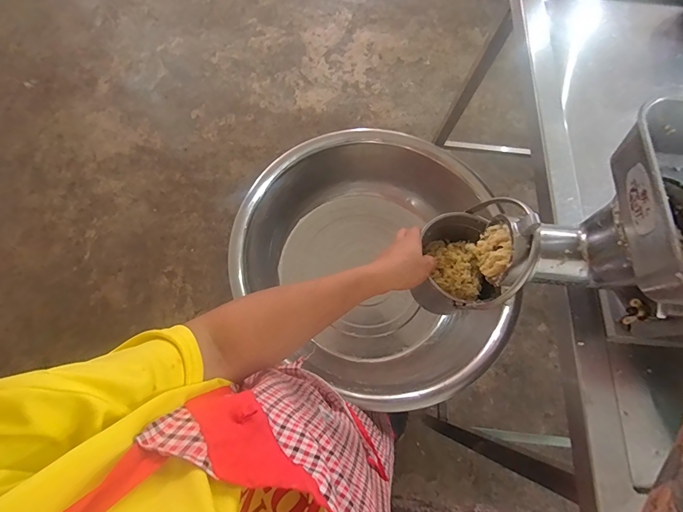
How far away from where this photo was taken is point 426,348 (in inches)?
32.79

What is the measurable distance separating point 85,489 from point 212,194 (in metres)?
1.362

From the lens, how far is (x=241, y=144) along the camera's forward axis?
4.975ft

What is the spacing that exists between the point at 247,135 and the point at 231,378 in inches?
54.35

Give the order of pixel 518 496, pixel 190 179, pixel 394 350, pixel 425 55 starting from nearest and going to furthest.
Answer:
pixel 394 350, pixel 518 496, pixel 190 179, pixel 425 55

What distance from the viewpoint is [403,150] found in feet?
2.750

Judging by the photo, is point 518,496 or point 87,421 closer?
point 87,421

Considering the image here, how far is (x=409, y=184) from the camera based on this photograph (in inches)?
34.79

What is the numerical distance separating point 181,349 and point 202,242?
1.160 metres

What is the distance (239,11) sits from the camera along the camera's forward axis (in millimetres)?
1687

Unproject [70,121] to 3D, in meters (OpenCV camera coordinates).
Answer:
(-1.232, -0.616, 1.488)

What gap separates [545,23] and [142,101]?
1601 millimetres

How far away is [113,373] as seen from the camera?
247 mm

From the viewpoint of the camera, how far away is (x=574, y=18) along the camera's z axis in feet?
2.525

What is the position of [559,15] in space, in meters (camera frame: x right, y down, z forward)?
(0.483, -0.537, 0.769)

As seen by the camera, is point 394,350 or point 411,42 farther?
point 411,42

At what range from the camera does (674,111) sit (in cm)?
33.8

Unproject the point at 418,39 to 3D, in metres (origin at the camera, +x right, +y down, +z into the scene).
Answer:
(0.391, -1.108, 1.738)

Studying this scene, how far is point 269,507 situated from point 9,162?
1.982 m

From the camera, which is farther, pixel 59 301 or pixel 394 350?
pixel 59 301

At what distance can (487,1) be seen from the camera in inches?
70.00

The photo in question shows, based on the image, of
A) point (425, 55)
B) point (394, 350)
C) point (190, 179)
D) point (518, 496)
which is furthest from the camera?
point (425, 55)

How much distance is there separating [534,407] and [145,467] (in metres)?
1.397
